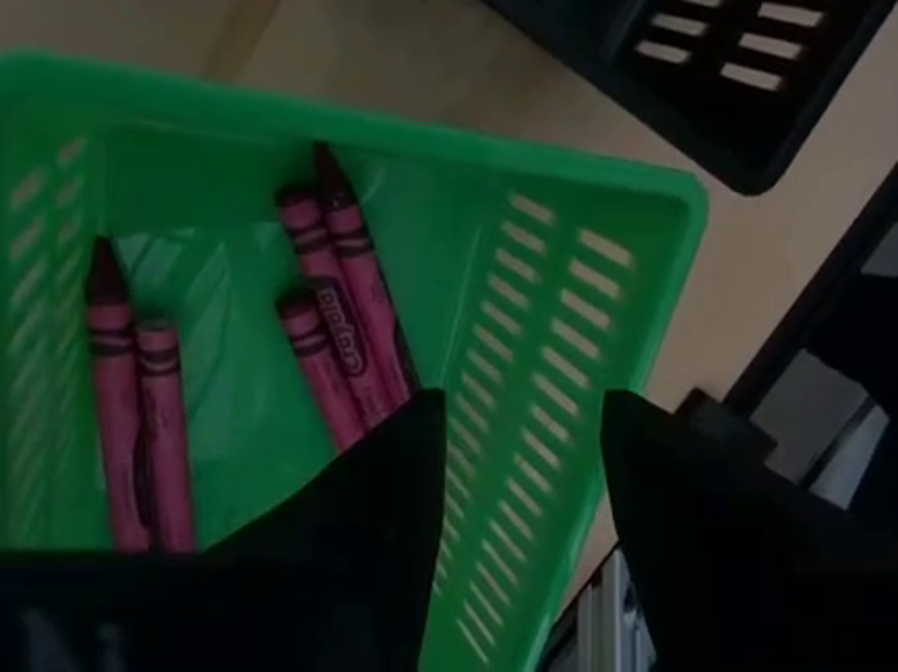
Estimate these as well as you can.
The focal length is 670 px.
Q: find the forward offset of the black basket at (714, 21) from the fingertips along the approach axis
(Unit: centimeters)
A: Approximately 6.0 centimeters
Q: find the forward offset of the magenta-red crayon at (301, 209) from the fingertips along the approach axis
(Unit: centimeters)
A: Approximately 4.3 centimeters
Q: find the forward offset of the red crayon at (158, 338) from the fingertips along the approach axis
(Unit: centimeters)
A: Approximately 3.1 centimeters
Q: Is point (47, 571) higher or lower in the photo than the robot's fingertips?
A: Lower
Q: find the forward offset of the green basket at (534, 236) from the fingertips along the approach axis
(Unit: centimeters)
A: Approximately 5.5 centimeters
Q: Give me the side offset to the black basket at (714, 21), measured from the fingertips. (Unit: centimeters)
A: Right by 4.3 centimeters
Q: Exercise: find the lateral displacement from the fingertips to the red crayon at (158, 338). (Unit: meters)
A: Left by 0.074 meters
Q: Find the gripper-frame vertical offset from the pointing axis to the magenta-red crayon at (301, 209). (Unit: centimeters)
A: Up by 2.6 centimeters
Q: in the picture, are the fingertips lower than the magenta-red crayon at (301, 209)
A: Yes
